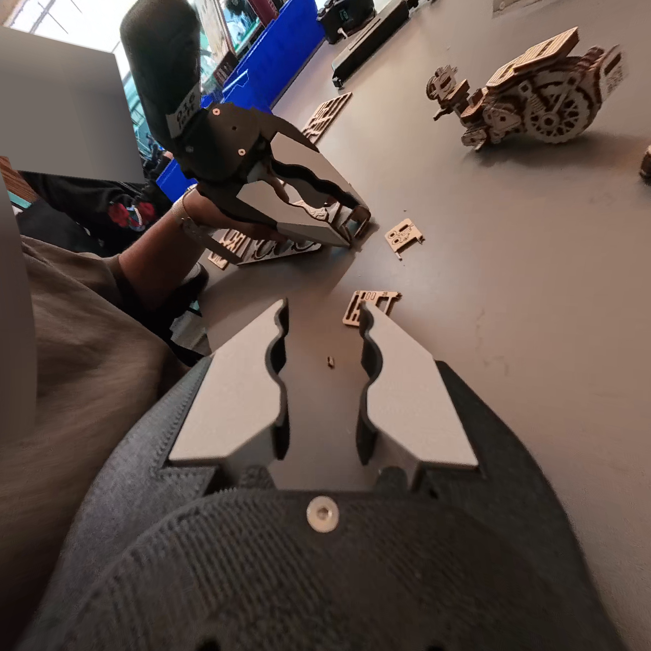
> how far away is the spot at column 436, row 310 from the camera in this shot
~16.2 centimetres.
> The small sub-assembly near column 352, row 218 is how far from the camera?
~24.2 centimetres.
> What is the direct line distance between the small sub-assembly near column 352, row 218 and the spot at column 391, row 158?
~8.3 centimetres.
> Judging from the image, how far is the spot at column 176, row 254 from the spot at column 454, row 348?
~34.4 centimetres.
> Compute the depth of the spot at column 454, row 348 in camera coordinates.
~14.6 centimetres.
